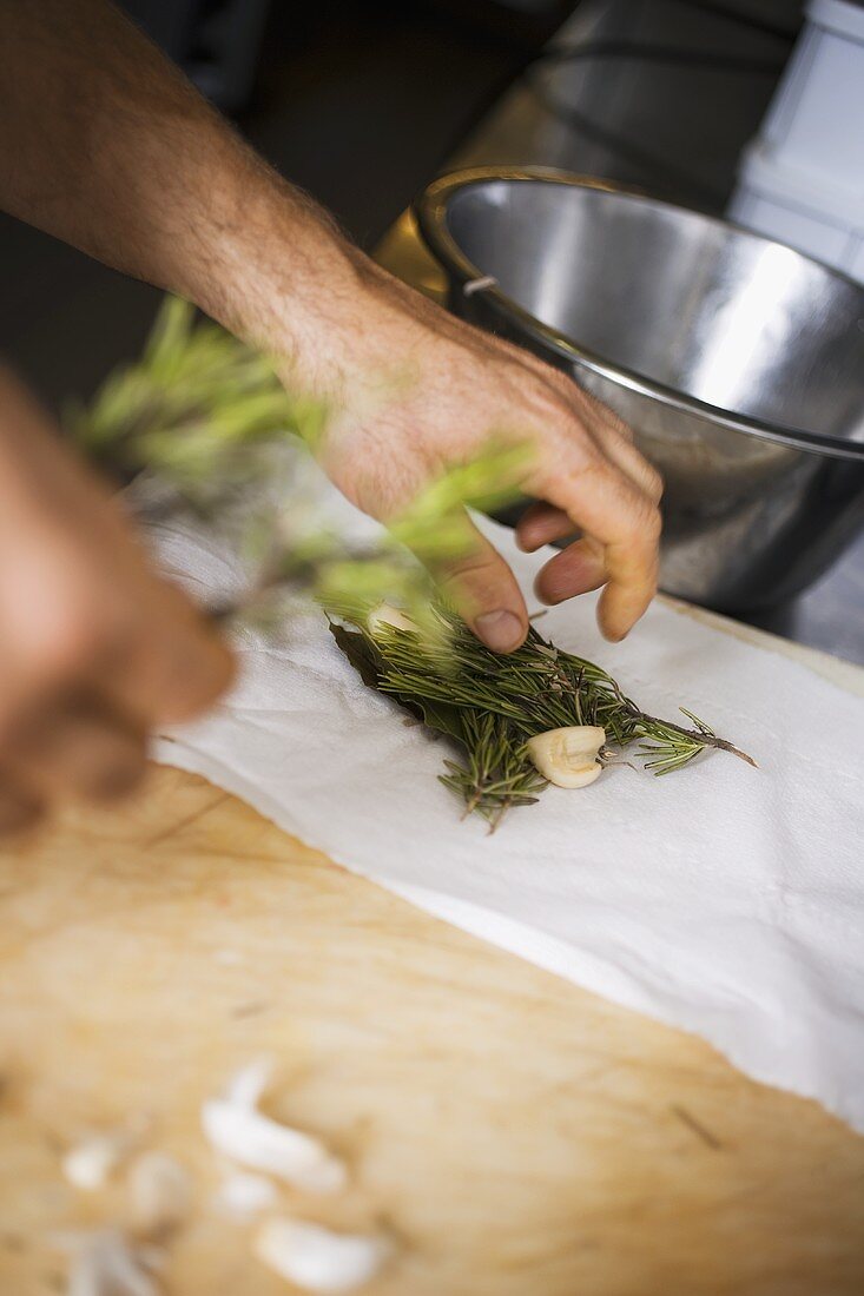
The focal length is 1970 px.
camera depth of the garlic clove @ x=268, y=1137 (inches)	15
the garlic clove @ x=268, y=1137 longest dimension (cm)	3
